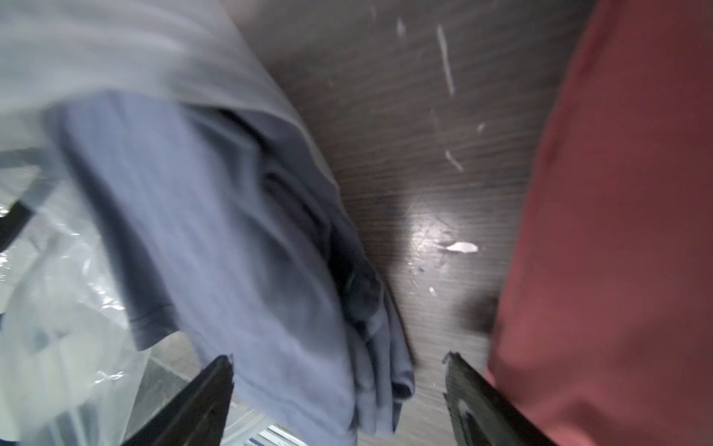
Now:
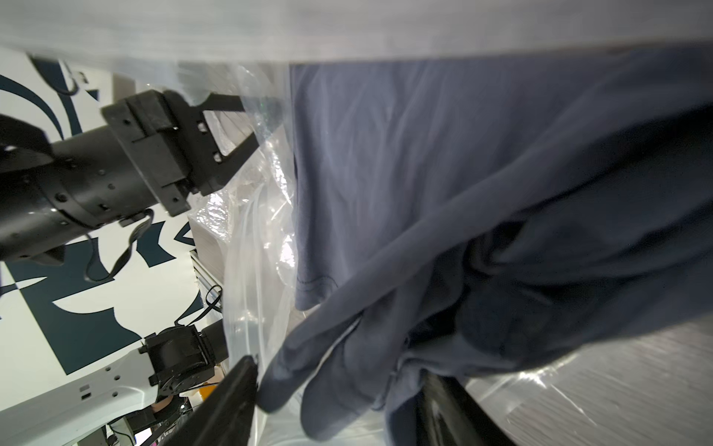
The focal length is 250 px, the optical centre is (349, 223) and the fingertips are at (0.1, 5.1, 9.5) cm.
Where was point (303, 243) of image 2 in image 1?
[124, 280]
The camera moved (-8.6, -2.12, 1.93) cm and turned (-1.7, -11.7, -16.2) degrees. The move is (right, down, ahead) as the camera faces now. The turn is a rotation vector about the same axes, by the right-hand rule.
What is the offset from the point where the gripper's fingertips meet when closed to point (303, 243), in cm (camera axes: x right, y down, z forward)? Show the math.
Same point in image 1: (124, 280)
Lens distortion: small
Without the rotation = (124, 280) rotated by (1.7, 11.7, 16.2) degrees = (198, 216)
Disparity in x = 198 - 303 = -105 px
Pixels from centre = 198 - 349 = -151 px
Depth = (focal length * move right - pixels from centre * move ahead) / disparity = (250 * (-8.6) - (-151) * 1.93) / (-105) = (-2150 - (-291.43)) / (-105) = -1858.57 / (-105) = 17.7 cm
Right of the camera = (x - centre x) * depth / focal length = (303 - 349) * 17.7 / 250 = -3.3 cm
Down from the camera = (y - centre y) * depth / focal length = (243 - 223) * 17.7 / 250 = 1.4 cm
From the fingertips = (right, down, depth) - fingertips = (-3.3, 1.4, 17.7) - (0.1, 5.1, 9.5) = (-3.4, -3.7, 8.2) cm
Would closing now pinch that exact spot? no
